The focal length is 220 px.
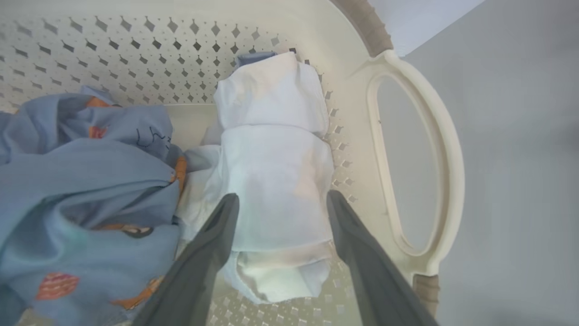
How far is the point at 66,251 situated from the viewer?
0.106m

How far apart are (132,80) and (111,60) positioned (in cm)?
2.2

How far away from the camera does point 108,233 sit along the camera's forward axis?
0.409 ft

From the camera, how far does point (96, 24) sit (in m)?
0.126

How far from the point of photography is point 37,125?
0.450 ft

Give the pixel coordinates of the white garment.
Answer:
(276, 172)

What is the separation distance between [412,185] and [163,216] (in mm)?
316

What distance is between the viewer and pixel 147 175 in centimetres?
14.6

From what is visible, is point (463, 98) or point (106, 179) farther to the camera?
point (463, 98)

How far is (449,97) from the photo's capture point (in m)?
0.369

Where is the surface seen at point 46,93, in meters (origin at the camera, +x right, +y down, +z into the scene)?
(-0.176, -0.047, 0.153)

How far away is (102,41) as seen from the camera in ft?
0.450

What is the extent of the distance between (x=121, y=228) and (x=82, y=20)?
0.124 m

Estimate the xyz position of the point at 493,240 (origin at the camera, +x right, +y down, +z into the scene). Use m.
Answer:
(0.332, 0.133, 0.348)

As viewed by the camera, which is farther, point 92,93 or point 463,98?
point 463,98

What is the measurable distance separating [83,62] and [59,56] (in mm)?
13

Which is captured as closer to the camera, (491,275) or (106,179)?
(106,179)

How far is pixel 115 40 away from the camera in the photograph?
0.140 metres
